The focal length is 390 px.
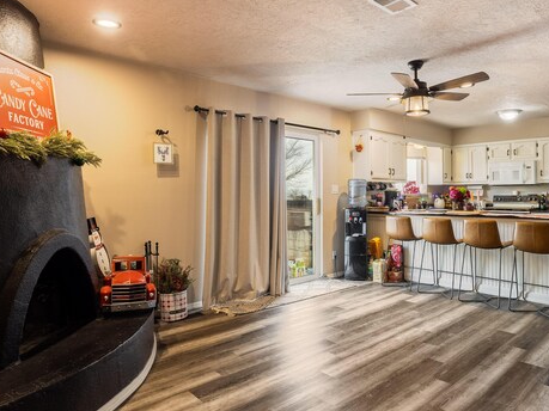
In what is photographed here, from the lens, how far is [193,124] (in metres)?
4.19

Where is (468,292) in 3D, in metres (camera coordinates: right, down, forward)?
(2.40, 1.07, 4.57)

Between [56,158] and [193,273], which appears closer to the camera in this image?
[56,158]

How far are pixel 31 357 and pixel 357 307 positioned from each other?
291 centimetres

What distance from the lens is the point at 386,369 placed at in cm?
263

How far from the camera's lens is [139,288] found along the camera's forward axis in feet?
9.64

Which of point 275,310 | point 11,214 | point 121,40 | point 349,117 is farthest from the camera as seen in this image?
point 349,117

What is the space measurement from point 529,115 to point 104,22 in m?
6.18

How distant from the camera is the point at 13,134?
7.33ft

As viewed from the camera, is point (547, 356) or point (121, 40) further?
point (121, 40)

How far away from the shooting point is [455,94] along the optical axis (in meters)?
3.60

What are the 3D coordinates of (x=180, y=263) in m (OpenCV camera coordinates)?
(-0.97, 0.60, 4.10)

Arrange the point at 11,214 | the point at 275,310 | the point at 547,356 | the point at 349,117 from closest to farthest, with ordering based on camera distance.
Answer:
the point at 11,214 → the point at 547,356 → the point at 275,310 → the point at 349,117

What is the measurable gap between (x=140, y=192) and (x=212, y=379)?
197 cm

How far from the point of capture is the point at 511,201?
22.1 feet

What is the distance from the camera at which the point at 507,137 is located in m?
6.61

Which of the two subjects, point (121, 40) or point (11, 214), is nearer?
point (11, 214)

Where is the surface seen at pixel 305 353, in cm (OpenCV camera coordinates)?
(25, 114, 297)

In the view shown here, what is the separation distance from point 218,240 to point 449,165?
5189mm

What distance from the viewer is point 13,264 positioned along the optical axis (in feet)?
7.13

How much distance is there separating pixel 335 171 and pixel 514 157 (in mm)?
3475

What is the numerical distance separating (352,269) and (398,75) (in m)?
2.95

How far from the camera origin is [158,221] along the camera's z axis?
13.0 ft
